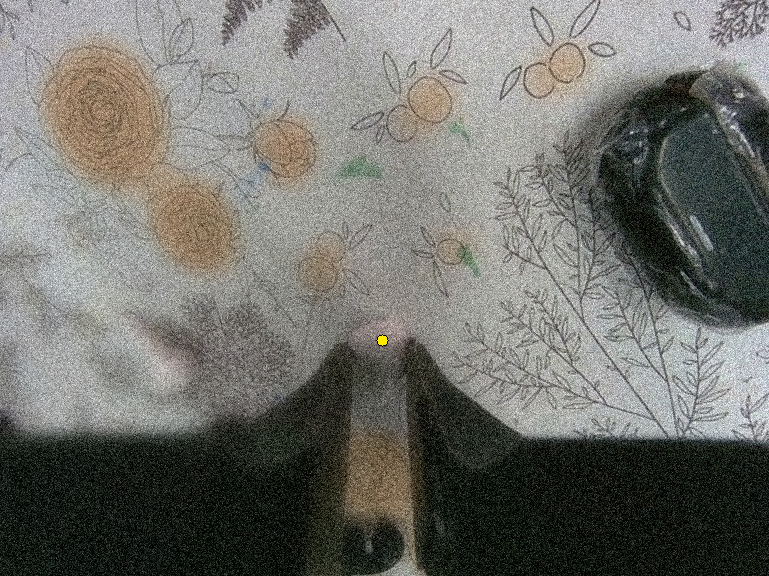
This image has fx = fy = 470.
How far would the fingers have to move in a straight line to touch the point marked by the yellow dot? about 4 mm
